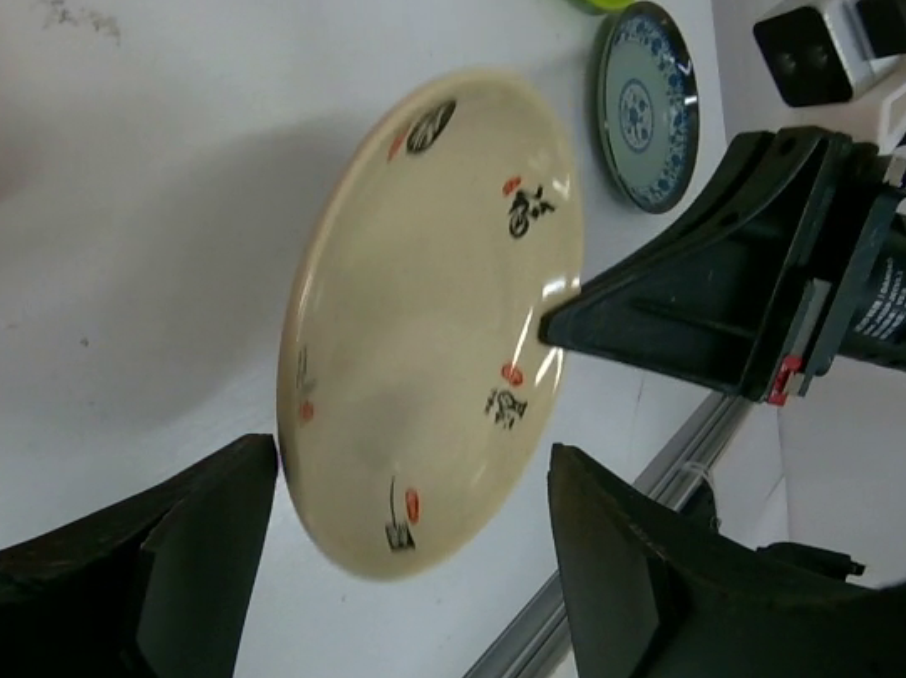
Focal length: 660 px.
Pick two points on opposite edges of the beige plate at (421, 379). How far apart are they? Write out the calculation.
True span ~ 14.3 cm
Opposite edges: (379, 578), (476, 72)
Apparent span = sqrt((476 - 379)**2 + (578 - 72)**2) = 515 px
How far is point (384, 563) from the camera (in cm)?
19.7
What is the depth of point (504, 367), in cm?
24.8
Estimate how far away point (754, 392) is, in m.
0.249
